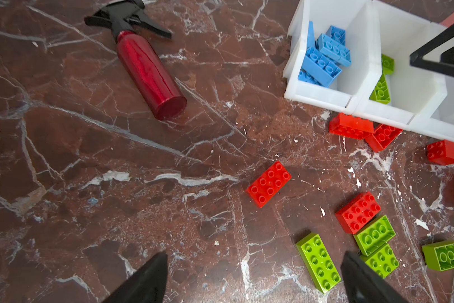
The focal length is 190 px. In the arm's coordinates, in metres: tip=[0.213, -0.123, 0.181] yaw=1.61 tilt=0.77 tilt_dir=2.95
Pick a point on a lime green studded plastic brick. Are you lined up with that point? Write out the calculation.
Lime green studded plastic brick: pixel (325, 276)
Spot straight below the gripper: (224, 233)
Error right in the image: about 0.135 m
Error up in the image: about -0.052 m
Image right, in the arm's axes = (cos(yaw), sin(yaw)) = (cos(1.61), sin(1.61)) = (-0.039, 0.999)
Image up, in the arm's axes = (-sin(yaw), cos(yaw)) = (-0.999, -0.039)
Move = error right * image right + error up * image up = 0.135 * (-0.039, 0.999) + (-0.052) * (-0.999, -0.039) = (0.047, 0.137) m
Target = tip + move = (0.213, -0.123) + (0.047, 0.137) = (0.260, 0.014) m
Length of the move = sqrt(0.047^2 + 0.137^2) = 0.145 m
Lined up (within 0.02 m)? 0.145 >= 0.02, so no
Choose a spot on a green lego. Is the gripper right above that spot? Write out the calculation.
Green lego: pixel (377, 233)
Spot straight below the gripper: (224, 233)
Error right in the image: about 0.237 m
Error up in the image: about -0.004 m
Image right, in the arm's axes = (cos(yaw), sin(yaw)) = (cos(1.61), sin(1.61)) = (-0.039, 0.999)
Image up, in the arm's axes = (-sin(yaw), cos(yaw)) = (-0.999, -0.039)
Move = error right * image right + error up * image up = 0.237 * (-0.039, 0.999) + (-0.004) * (-0.999, -0.039) = (-0.005, 0.237) m
Target = tip + move = (0.213, -0.123) + (-0.005, 0.237) = (0.208, 0.114) m
Length of the move = sqrt((-0.005)^2 + 0.237^2) = 0.237 m
Lined up (within 0.02 m)? 0.237 >= 0.02, so no
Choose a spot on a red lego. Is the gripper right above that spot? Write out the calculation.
Red lego: pixel (362, 208)
Spot straight below the gripper: (224, 233)
Error right in the image: about 0.208 m
Error up in the image: about 0.030 m
Image right, in the arm's axes = (cos(yaw), sin(yaw)) = (cos(1.61), sin(1.61)) = (-0.039, 0.999)
Image up, in the arm's axes = (-sin(yaw), cos(yaw)) = (-0.999, -0.039)
Move = error right * image right + error up * image up = 0.208 * (-0.039, 0.999) + 0.030 * (-0.999, -0.039) = (-0.038, 0.207) m
Target = tip + move = (0.213, -0.123) + (-0.038, 0.207) = (0.175, 0.084) m
Length of the move = sqrt((-0.038)^2 + 0.207^2) = 0.210 m
Lined up (within 0.02 m)? 0.210 >= 0.02, so no
